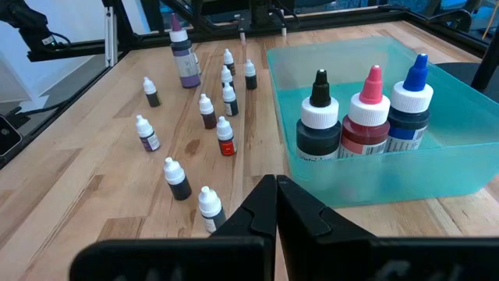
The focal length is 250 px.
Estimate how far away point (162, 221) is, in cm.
23.5
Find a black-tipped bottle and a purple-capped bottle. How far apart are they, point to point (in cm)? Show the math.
Black-tipped bottle: at (317, 125), depth ≈ 18.7 cm
Purple-capped bottle: at (184, 55), depth ≈ 41.7 cm
Gap across the image ≈ 20.7 cm
Depth gap = 41.7 - 18.7 = 23.0 cm
Distance = √(gap across the image² + depth gap²) = √(20.7² + 23.0²) = 30.9 cm
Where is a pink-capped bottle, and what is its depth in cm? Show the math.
Position in the image: (366, 125)
Edges: (362, 154), (372, 66)
Span in pixels = √((372 - 362)² + (154 - 66)²) = 89 px
Real span ≈ 6.5 cm
Distance from the camera = focal length × real span / span in pixels = 250 × 6.5 / 89 = 18.3 cm
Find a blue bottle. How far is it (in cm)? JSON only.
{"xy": [413, 92], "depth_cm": 18.8}
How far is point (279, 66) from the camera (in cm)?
38.7
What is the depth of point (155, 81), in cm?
49.5
